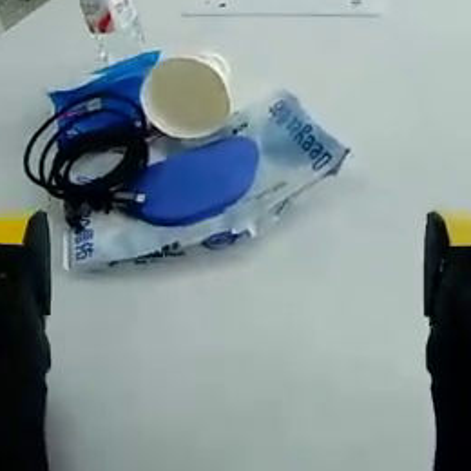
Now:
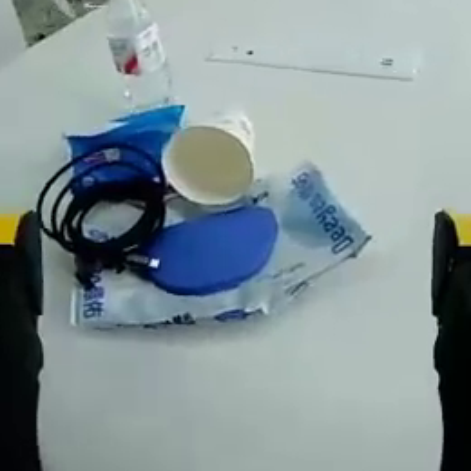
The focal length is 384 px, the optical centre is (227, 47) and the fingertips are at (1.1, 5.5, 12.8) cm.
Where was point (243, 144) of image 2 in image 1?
[218, 74]
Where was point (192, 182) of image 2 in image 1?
[172, 117]
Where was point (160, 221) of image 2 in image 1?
[144, 161]
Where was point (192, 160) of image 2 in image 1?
[170, 95]
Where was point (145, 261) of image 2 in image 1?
[132, 197]
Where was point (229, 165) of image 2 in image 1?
[205, 97]
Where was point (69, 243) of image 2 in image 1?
[57, 189]
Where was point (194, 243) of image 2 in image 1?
[178, 177]
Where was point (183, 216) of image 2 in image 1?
[166, 153]
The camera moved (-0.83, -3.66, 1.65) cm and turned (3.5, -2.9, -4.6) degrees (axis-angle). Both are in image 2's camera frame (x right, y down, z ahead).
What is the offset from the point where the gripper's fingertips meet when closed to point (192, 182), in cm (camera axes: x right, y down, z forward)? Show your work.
Match in image 1: (172, 117)
Lens distortion: too large to triangulate
Depth ≈ 31.3 cm
Right of the camera ≈ -2.9 cm
Down from the camera ≈ 11.5 cm
Offset = (right, down, depth) - fingertips = (-2.9, 11.5, 31.3) - (1.1, 5.5, 12.8) = (-4.0, 6.0, 18.5) cm
Between the fingers? no
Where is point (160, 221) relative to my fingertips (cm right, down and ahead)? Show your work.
Match in image 1: (144, 161)
Lens distortion: too large to triangulate
Depth ≈ 30.0 cm
Right of the camera ≈ -5.7 cm
Down from the camera ≈ 14.9 cm
Offset = (right, down, depth) - fingertips = (-5.7, 14.9, 30.0) - (1.1, 5.5, 12.8) = (-6.8, 9.4, 17.2) cm
Between the fingers? no
